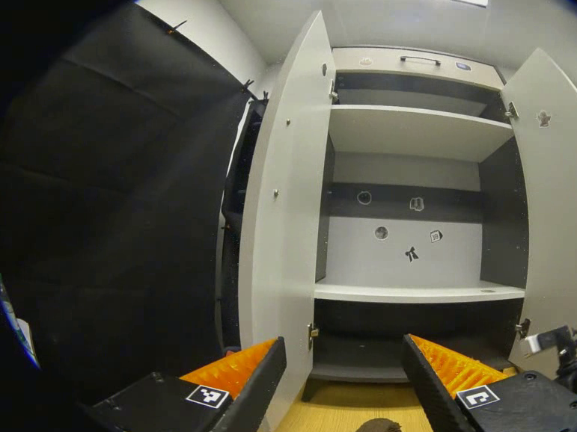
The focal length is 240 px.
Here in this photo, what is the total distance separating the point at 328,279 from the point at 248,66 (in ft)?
8.316

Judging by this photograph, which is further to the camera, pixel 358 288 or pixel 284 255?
pixel 358 288

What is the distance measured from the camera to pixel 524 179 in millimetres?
324

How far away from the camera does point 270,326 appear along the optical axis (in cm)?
22.2

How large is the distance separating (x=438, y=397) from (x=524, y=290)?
0.469 metres

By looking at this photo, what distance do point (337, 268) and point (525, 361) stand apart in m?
0.582

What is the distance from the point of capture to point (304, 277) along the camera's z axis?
0.360 meters

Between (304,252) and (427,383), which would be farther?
(304,252)

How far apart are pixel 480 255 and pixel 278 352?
70.9cm

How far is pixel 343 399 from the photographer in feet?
1.208

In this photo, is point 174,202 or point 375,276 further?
point 174,202

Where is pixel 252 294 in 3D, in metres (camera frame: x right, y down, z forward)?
(-0.034, 0.075, 0.195)

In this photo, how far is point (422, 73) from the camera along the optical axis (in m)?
0.475

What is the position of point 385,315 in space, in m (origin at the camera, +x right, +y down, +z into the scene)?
(0.260, 0.318, 0.570)

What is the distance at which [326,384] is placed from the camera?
0.440 metres

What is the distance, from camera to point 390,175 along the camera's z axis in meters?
0.663

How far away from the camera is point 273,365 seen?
0.122 m

